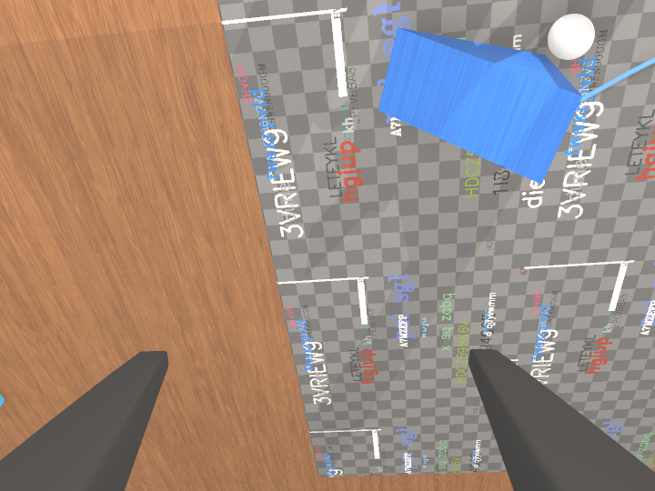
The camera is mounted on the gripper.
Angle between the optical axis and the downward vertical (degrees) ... 37
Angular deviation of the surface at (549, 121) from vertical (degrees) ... 54
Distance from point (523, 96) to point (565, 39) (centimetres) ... 7.0
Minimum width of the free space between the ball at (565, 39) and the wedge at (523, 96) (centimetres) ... 0.6
